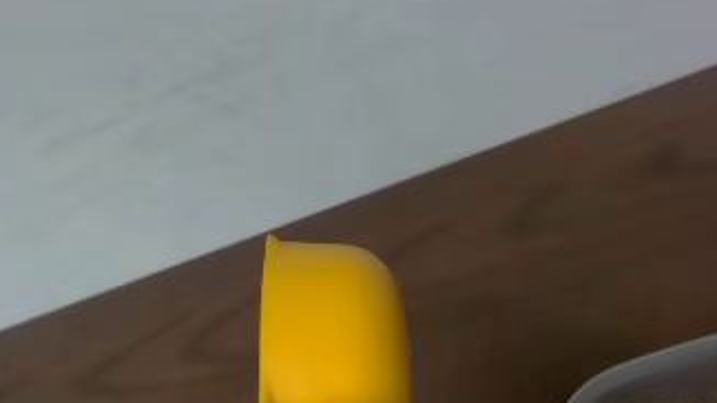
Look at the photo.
- camera proximity pixel (552, 397) vs pixel (25, 222): pixel (552, 397)
- real distance pixel (552, 397) to pixel (131, 25) (inches): 14
- camera-nearest of pixel (532, 67) and pixel (202, 397): pixel (202, 397)
